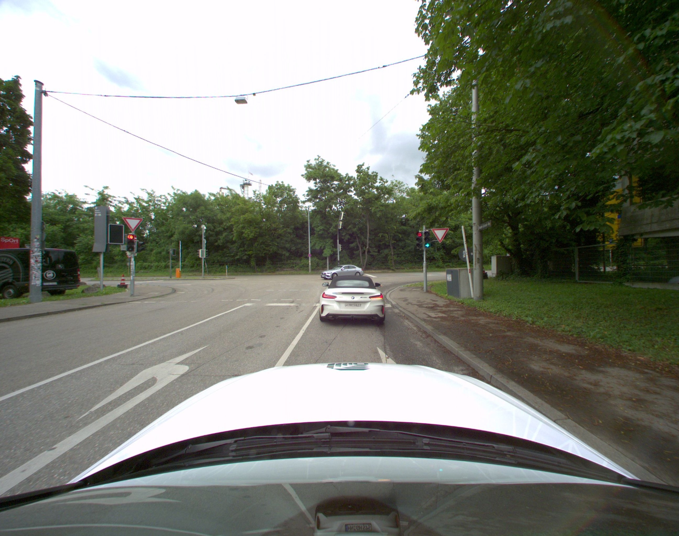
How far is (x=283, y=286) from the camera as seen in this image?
18.4 m

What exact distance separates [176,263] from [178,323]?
39739 millimetres

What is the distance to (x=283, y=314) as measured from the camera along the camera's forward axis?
8.36 metres

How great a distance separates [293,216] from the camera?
39404 mm

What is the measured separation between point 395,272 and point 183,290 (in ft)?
90.8

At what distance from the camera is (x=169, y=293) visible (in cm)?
1542

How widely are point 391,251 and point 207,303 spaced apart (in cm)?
3078

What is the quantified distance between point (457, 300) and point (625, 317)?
4.64 meters

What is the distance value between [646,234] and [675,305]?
6.08 m

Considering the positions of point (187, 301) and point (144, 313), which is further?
point (187, 301)

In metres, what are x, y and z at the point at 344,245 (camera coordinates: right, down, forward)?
(0.00, -3.38, 42.30)

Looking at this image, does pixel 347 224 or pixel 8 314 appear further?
pixel 347 224

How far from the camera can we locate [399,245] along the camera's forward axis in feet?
131

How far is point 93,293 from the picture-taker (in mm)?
13328

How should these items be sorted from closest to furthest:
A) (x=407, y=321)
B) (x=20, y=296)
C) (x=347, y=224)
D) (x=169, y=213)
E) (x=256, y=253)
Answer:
(x=407, y=321)
(x=20, y=296)
(x=256, y=253)
(x=347, y=224)
(x=169, y=213)

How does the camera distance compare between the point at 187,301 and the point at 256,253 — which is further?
the point at 256,253

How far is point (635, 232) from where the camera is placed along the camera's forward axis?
10.4m

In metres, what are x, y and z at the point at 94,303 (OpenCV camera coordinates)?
(-10.71, 1.55, 10.88)

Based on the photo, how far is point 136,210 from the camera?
4469 cm

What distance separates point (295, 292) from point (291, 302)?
3.31 m

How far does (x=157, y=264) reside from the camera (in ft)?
129

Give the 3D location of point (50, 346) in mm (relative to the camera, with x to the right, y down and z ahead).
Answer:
(-5814, 1569, 5037)

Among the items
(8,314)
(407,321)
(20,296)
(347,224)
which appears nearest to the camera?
(407,321)
